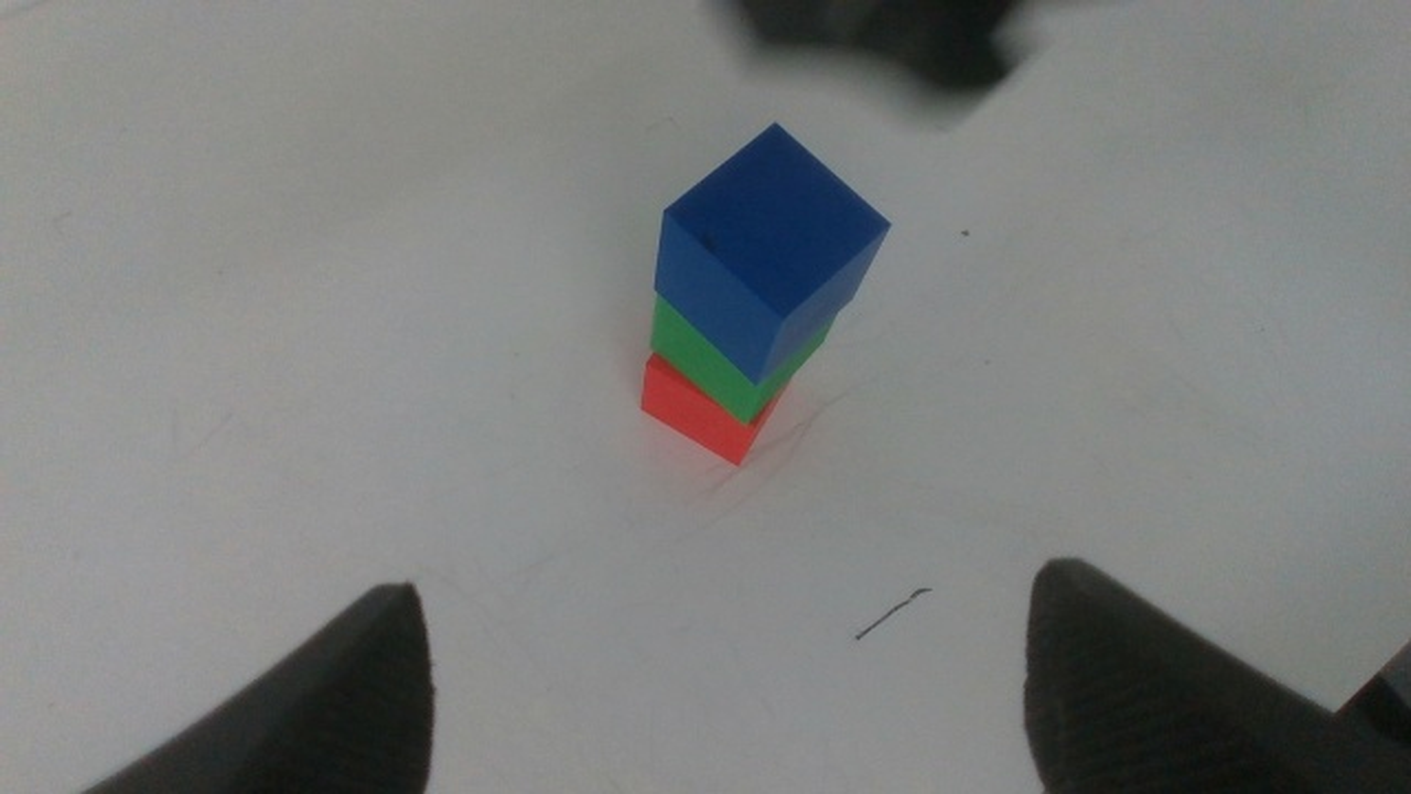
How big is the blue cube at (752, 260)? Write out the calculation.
Physical size ~ 6.7 cm
Opposite edges: (692, 325), (832, 175)
Apparent size = sqrt((832 - 692)**2 + (325 - 175)**2) = 205 px
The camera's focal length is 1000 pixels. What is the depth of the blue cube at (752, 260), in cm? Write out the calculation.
Depth = focal length * physical size / apparent size = 1000 * 6.7 / 205 = 32.7 cm
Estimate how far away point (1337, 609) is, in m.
0.434
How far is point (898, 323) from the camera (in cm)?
47.5
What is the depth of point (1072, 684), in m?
0.106
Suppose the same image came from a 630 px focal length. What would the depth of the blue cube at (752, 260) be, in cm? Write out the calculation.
Depth = focal length * physical size / apparent size = 630 * 6.7 / 205 = 20.6 cm
